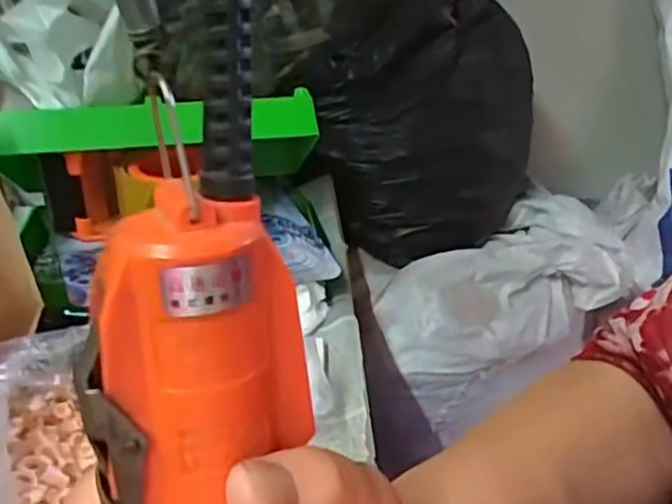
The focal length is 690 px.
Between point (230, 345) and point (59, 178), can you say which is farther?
point (59, 178)

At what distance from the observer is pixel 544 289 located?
2.233 feet

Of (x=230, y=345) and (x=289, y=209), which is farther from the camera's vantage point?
(x=289, y=209)

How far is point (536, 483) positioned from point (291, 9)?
42.0 cm

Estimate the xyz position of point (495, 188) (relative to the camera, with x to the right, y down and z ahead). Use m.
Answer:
(0.163, -0.065, 0.698)

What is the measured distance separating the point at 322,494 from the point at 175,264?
6.3cm

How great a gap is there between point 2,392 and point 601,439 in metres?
0.278

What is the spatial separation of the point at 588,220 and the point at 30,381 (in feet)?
1.815

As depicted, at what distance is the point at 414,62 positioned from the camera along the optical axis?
24.49 inches

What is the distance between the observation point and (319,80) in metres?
0.587

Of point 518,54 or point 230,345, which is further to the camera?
point 518,54

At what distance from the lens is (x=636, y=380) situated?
329mm

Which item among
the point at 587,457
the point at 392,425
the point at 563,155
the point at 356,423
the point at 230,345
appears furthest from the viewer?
the point at 563,155

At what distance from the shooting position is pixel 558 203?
720 millimetres

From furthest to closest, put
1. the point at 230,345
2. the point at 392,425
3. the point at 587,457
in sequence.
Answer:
the point at 392,425, the point at 587,457, the point at 230,345

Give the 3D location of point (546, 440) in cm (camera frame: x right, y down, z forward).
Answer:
(9.2, 8.2, 29.7)

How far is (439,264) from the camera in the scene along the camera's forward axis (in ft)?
2.126

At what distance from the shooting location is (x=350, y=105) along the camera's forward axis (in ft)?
1.970

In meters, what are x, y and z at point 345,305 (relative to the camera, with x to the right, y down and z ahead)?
(0.008, 0.041, 0.537)

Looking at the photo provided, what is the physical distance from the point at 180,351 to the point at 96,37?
1.598 ft

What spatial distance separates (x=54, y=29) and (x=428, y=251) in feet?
1.271

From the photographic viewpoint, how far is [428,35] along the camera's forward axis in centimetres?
63.1

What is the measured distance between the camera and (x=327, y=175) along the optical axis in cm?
64.7
